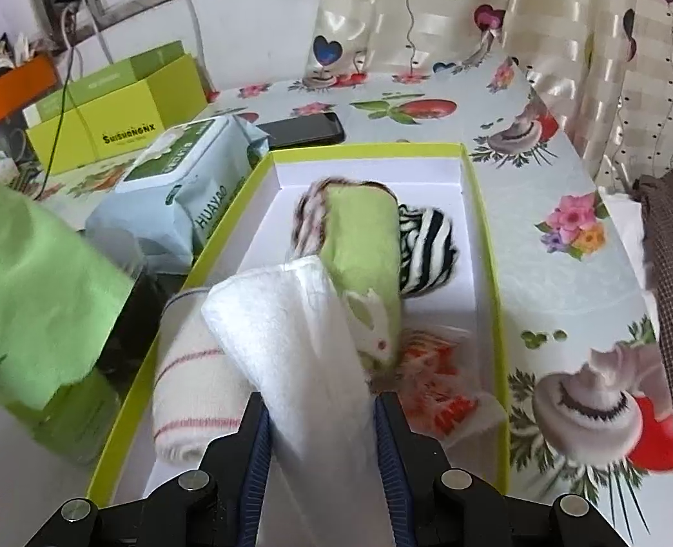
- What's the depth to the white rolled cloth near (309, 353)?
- 11.5 centimetres from the camera.
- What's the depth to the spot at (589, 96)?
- 42.0 centimetres from the camera.
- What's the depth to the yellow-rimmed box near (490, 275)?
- 17.7 centimetres from the camera.
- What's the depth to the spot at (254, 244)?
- 26.8 centimetres from the camera.
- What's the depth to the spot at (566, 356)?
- 17.0 centimetres from the camera.
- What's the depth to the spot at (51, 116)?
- 44.9 centimetres from the camera.
